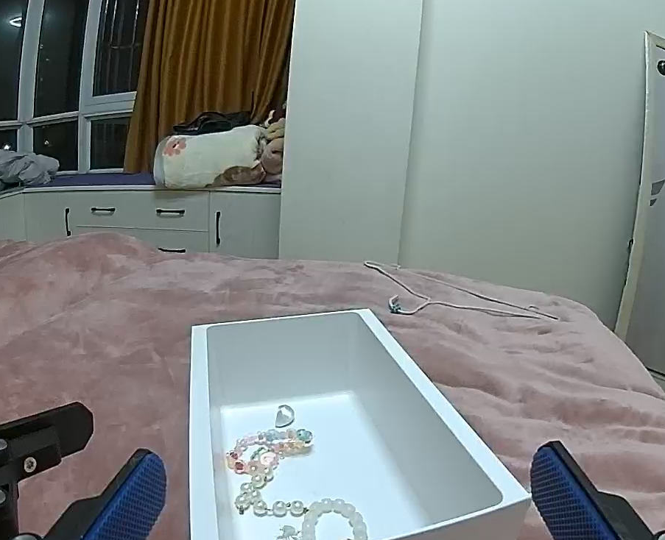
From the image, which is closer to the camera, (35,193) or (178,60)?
(35,193)

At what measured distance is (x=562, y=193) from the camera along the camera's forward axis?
4.442 feet

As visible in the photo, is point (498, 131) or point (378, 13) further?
point (498, 131)

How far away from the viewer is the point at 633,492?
0.292 m

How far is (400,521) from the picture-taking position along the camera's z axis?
1.028ft

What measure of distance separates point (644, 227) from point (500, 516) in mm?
1495

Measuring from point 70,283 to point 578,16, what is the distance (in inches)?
64.02

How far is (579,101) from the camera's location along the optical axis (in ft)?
4.156

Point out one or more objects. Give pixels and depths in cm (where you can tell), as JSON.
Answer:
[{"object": "rolled blanket", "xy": [210, 160], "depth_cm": 168.7}, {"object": "thin silver necklace", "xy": [428, 296]}, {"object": "pearl strand", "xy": [281, 507]}, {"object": "white rectangular box", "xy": [466, 441], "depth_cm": 26.5}, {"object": "pastel bead bracelet", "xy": [267, 443]}, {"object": "white bead bracelet", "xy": [336, 517]}]

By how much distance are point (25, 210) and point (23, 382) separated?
1.920 m

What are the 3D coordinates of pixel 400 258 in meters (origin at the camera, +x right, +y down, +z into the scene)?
(0.222, -0.038, 1.461)

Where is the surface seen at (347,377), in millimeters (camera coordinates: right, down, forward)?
(17, 117, 486)

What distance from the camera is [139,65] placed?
2.257 metres

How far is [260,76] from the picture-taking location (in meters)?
2.009

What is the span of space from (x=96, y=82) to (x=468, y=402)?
107.62 inches

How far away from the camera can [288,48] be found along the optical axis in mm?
1974

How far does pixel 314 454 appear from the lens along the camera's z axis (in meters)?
0.395
